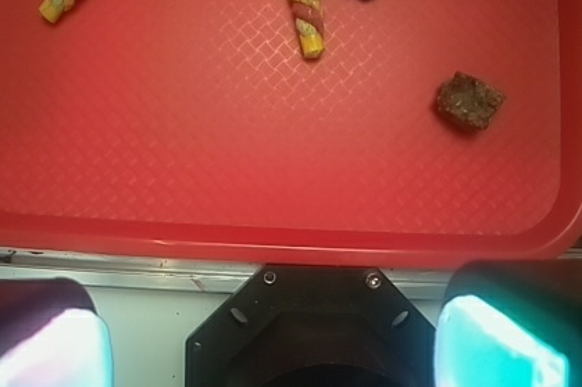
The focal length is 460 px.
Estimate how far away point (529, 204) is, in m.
0.272
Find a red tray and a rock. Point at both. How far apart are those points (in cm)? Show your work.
Red tray: pixel (254, 212), depth ≈ 28.1 cm
Rock: pixel (471, 101), depth ≈ 26.4 cm
Gap across the image ≈ 14.3 cm
Depth gap = 28.1 - 26.4 = 1.7 cm
Straight-line distance = √(gap across the image² + depth gap²) = √(14.3² + 1.7²) = 14.4 cm
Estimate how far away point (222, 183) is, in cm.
28.2
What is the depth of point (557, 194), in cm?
27.0
